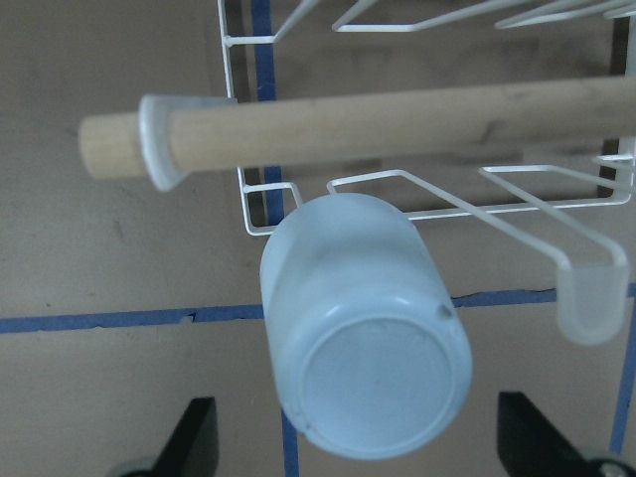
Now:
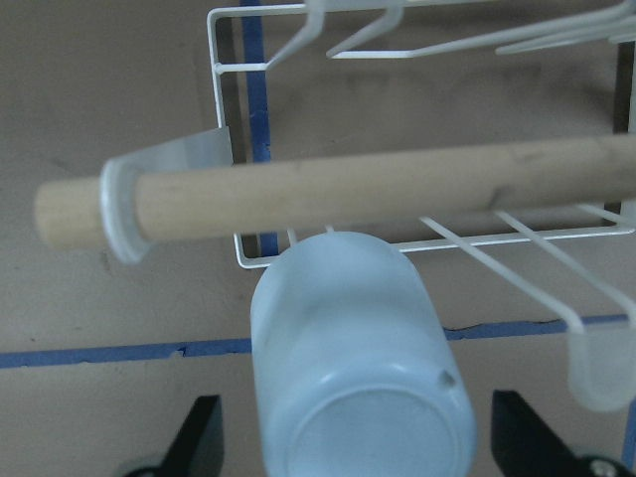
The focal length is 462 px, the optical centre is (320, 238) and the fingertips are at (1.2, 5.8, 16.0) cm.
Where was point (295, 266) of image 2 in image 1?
[304, 221]
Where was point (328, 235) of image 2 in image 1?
[332, 195]
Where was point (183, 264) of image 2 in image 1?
[193, 232]
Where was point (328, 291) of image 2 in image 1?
[335, 239]
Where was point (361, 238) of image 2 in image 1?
[364, 198]
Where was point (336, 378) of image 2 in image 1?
[343, 309]
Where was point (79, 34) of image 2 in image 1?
[95, 8]
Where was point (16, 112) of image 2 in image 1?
[33, 85]
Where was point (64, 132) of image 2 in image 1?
[79, 103]
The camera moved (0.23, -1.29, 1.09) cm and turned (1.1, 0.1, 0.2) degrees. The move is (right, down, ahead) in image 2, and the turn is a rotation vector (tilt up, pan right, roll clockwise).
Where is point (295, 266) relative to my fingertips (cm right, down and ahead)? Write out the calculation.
Same point in image 1: (304, 221)
Lens distortion: small
Without the rotation = (304, 221) rotated by (-1.1, -0.1, -0.2) degrees = (303, 230)
Parallax in y = 230 - 266 = -36 px
Pixels from centre = 230 - 238 = -8 px
Depth = (focal length * move down - pixels from centre * move ahead) / parallax = (462 * (-1.29) - (-8) * 1.09) / (-36) = (-595.98 - (-8.72)) / (-36) = -587.26 / (-36) = 16.3 cm
Right of the camera = (x - centre x) * depth / focal length = (295 - 320) * 16.3 / 462 = -0.9 cm
Down from the camera = (y - centre y) * depth / focal length = (266 - 238) * 16.3 / 462 = 1.0 cm
Offset = (right, down, depth) - fingertips = (-0.9, 1.0, 16.3) - (1.2, 5.8, 16.0) = (-2.1, -4.8, 0.3) cm
Between the fingers? no
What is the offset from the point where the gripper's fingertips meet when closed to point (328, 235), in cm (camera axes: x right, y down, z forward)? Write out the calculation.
Same point in image 1: (332, 195)
Lens distortion: small
Without the rotation = (332, 195) rotated by (-1.1, -0.1, -0.2) degrees = (331, 204)
Parallax in y = 204 - 235 = -31 px
Pixels from centre = 204 - 238 = -34 px
Depth = (focal length * move down - pixels from centre * move ahead) / parallax = (462 * (-1.29) - (-34) * 1.09) / (-31) = (-595.98 - (-37.06)) / (-31) = -558.92 / (-31) = 18.0 cm
Right of the camera = (x - centre x) * depth / focal length = (328 - 320) * 18.0 / 462 = 0.3 cm
Down from the camera = (y - centre y) * depth / focal length = (235 - 238) * 18.0 / 462 = -0.1 cm
Offset = (right, down, depth) - fingertips = (0.3, -0.1, 18.0) - (1.2, 5.8, 16.0) = (-0.9, -5.9, 2.0) cm
Between the fingers? no
